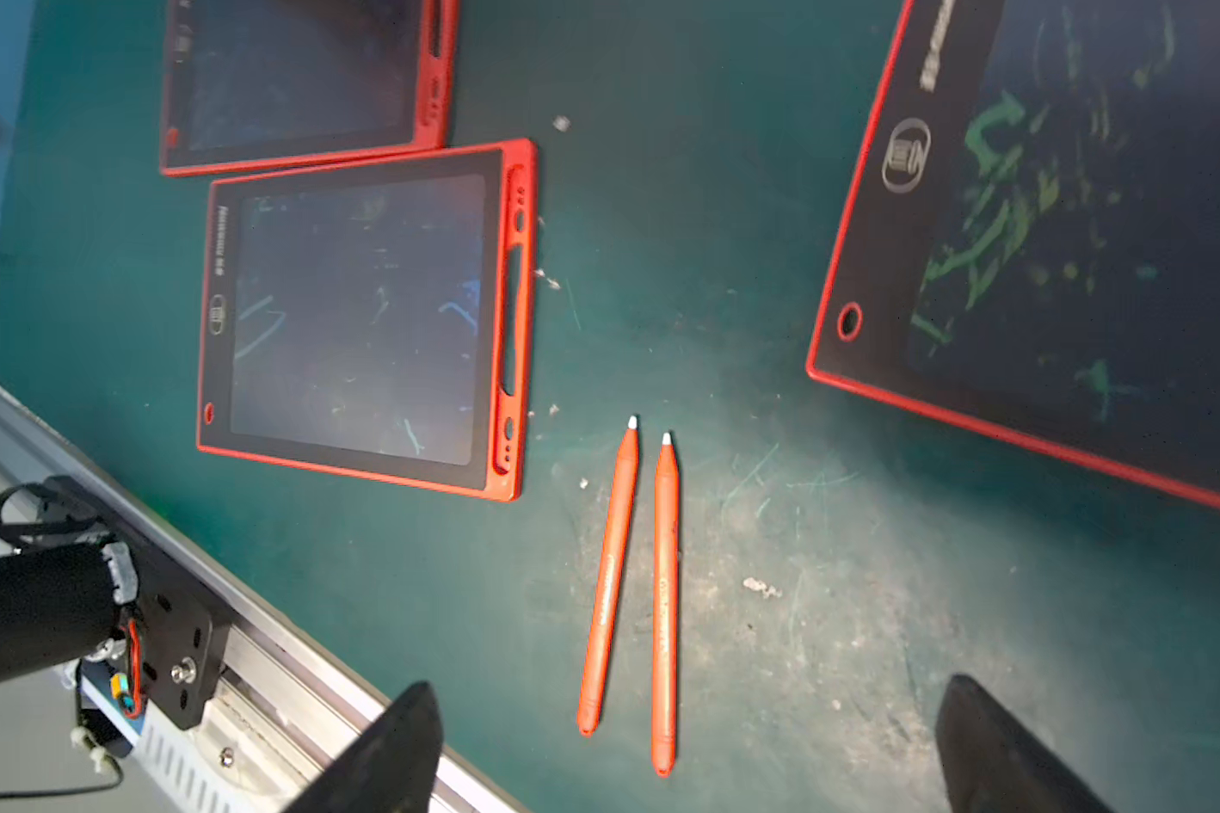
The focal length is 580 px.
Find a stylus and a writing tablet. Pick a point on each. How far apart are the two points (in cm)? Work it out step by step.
Stylus: at (620, 501), depth ~ 22.7 cm
Writing tablet: at (368, 265), depth ~ 28.3 cm
Offset in the image plane ~ 16.1 cm
Depth offset = 28.3 - 22.7 = 5.6 cm
Straight-line distance = sqrt(offset in the image plane**2 + depth offset**2) = sqrt(16.1**2 + 5.6**2) = 17.0 cm
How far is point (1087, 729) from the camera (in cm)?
16.9
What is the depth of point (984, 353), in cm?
18.1
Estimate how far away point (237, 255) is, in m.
0.32
